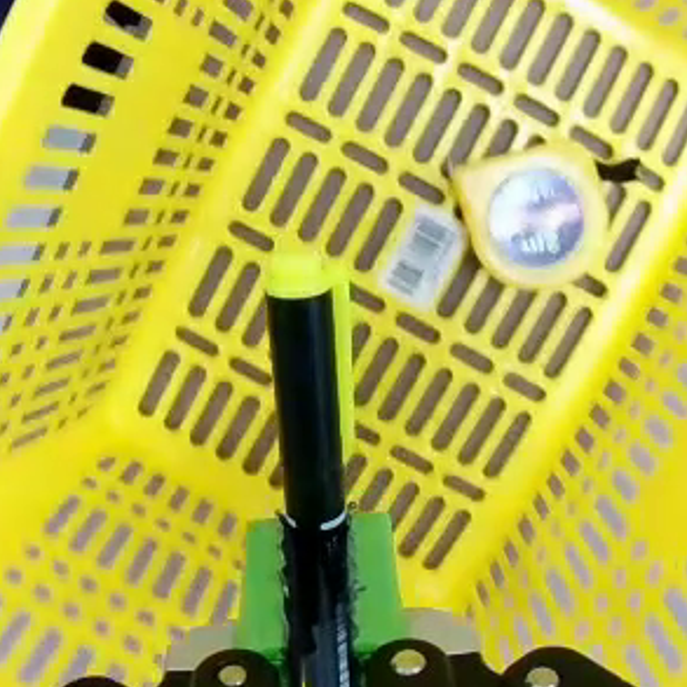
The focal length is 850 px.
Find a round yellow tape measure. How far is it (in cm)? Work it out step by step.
Location: (533, 202)
Edge pixels: (519, 153), (554, 284)
Size in the image = sqrt((554 - 519)^2 + (284 - 153)^2) = 136 px
True size ≈ 5.5 cm
Distance = focal length * true size / size in the image = 850 * 5.5 / 136 = 34.4 cm
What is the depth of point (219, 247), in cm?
37.2
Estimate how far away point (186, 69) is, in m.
0.270
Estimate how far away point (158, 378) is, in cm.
38.8
